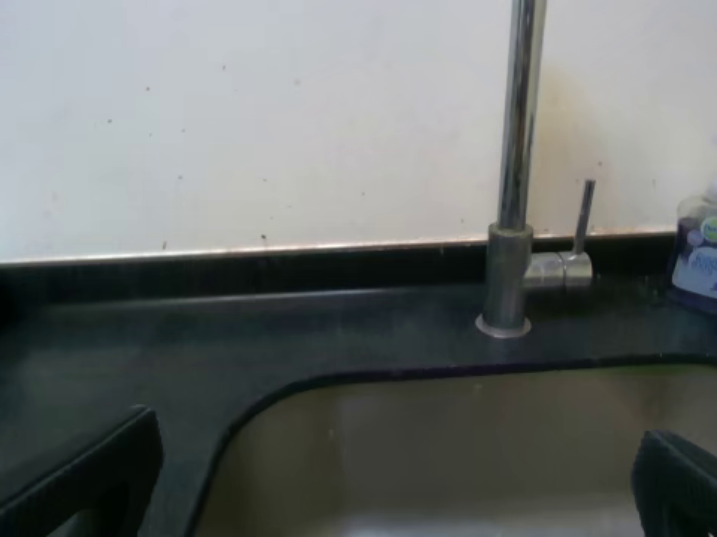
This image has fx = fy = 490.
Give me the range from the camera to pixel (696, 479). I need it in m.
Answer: about 0.074 m
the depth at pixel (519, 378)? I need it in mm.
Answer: about 377 mm
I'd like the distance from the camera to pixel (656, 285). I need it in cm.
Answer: about 47.6 cm
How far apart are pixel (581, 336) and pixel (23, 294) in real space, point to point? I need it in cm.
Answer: about 53.5 cm
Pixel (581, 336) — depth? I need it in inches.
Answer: about 16.0 in
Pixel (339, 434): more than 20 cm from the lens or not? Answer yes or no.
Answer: yes
